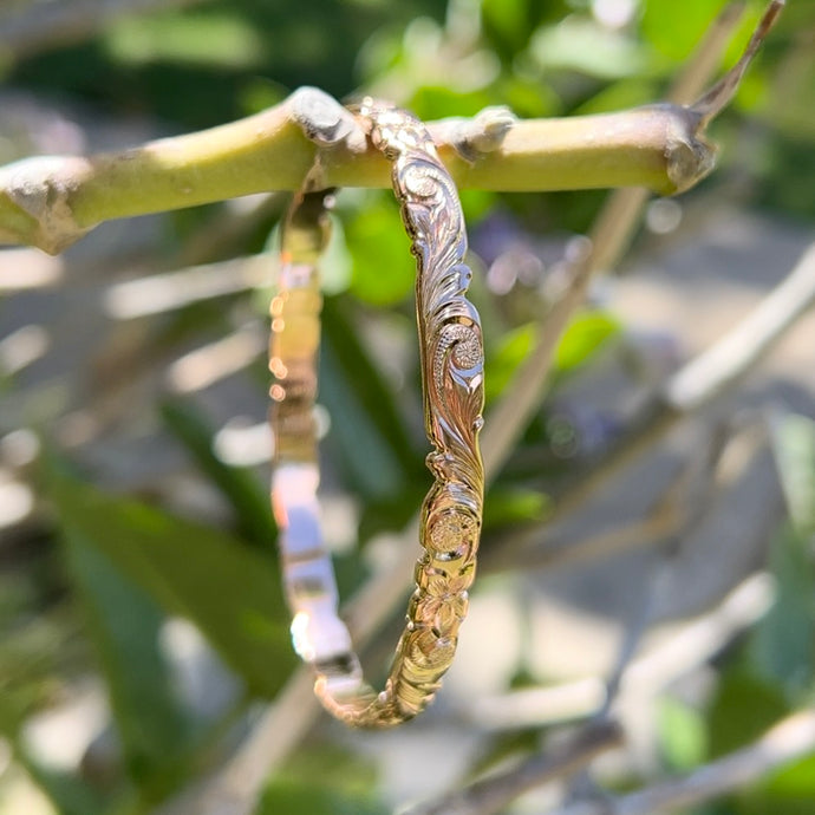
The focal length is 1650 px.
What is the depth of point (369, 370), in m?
0.286
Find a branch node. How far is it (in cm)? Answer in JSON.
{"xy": [476, 131], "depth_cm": 15.4}
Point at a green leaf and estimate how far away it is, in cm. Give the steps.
Location: (128, 658)
Edge pixels: (76, 519), (163, 769)
Apparent size = sqrt((163 - 76)^2 + (769 - 519)^2) = 265 px
Actual size ≈ 4.2 cm
Distance from the camera = focal length * actual size / apparent size = 1650 * 4.2 / 265 = 26.2 cm
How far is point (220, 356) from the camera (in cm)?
35.7
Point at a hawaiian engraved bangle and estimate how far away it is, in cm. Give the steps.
Location: (444, 435)
Edge pixels: (373, 723), (392, 109)
Apparent size = sqrt((392 - 373)^2 + (723 - 109)^2) = 614 px
Actual size ≈ 6.2 cm
Distance from the camera = focal length * actual size / apparent size = 1650 * 6.2 / 614 = 16.7 cm
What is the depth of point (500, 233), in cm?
29.0
